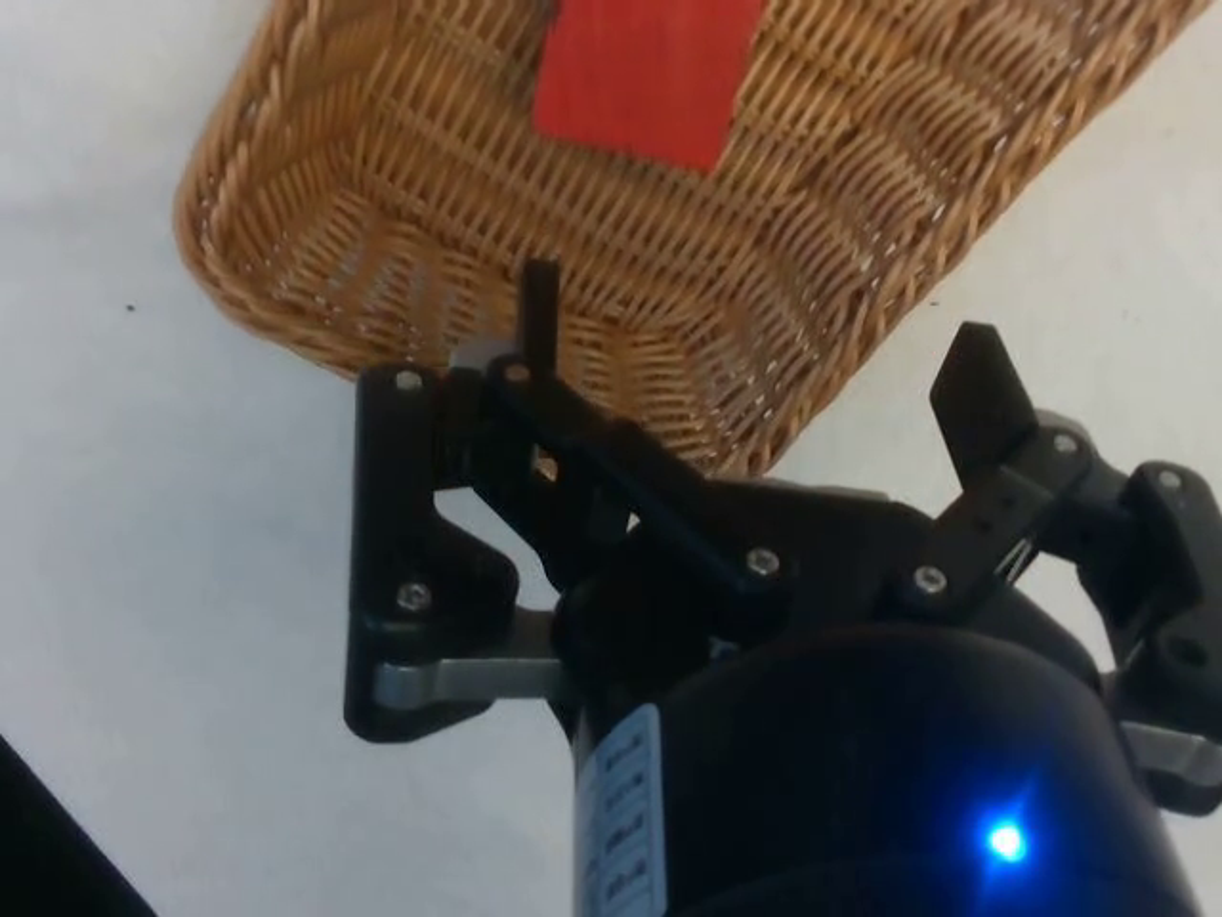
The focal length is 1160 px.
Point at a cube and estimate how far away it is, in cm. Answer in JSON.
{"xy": [646, 75], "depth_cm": 28.5}
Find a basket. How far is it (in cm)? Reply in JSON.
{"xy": [342, 228], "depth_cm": 35.7}
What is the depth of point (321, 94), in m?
0.32
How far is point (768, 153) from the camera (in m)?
0.35
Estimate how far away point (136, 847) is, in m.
0.60
